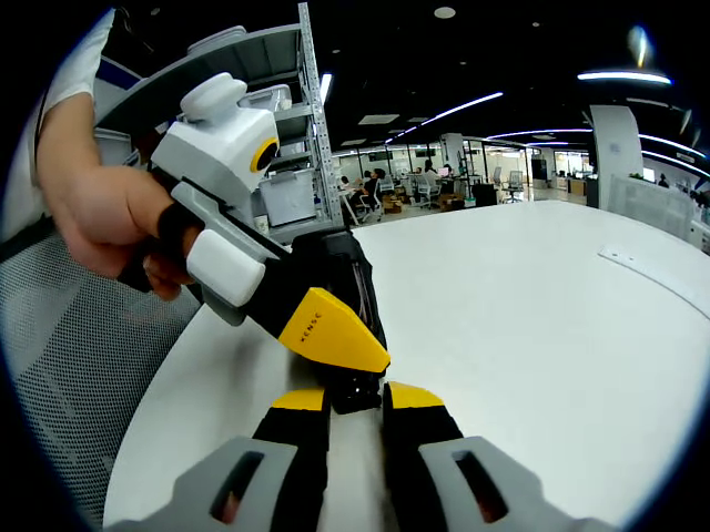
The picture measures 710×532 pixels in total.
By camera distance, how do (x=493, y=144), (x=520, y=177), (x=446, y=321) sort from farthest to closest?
(x=493, y=144) > (x=520, y=177) > (x=446, y=321)

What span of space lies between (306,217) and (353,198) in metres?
3.356

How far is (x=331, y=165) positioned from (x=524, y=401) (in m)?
1.005

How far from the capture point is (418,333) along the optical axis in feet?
0.553

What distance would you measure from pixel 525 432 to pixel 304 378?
0.448 feet

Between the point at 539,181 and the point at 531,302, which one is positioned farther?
the point at 539,181

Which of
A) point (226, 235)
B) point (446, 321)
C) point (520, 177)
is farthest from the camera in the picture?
point (520, 177)

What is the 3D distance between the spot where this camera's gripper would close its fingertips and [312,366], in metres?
0.046

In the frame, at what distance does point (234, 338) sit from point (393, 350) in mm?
150

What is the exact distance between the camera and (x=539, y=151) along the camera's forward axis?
14.086 ft

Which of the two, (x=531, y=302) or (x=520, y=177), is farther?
(x=520, y=177)

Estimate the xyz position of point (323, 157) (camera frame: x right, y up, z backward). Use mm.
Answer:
(-149, 489, -896)

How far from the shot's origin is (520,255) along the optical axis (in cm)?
26.1

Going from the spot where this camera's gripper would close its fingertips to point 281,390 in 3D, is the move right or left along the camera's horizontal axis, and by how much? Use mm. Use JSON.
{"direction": "left", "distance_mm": 55}

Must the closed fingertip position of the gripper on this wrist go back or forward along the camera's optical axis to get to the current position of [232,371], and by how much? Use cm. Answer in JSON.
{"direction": "forward", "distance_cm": 2.9}

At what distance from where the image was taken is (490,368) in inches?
4.71

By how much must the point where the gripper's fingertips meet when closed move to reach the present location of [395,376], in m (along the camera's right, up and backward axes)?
(0.018, -0.001, -0.008)

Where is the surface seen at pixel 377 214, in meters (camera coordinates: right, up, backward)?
(0.364, 1.163, -4.463)

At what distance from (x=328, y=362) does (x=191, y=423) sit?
0.379 feet

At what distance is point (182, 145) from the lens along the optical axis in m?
0.083

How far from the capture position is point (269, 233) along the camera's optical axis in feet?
3.397

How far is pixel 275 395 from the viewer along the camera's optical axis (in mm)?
130

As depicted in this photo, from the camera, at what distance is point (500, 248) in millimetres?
296

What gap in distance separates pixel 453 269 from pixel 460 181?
4590 mm

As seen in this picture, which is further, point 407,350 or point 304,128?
point 304,128

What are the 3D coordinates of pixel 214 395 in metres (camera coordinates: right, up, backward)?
(-0.104, -0.087, -0.130)

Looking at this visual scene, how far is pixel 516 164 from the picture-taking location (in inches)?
181.73
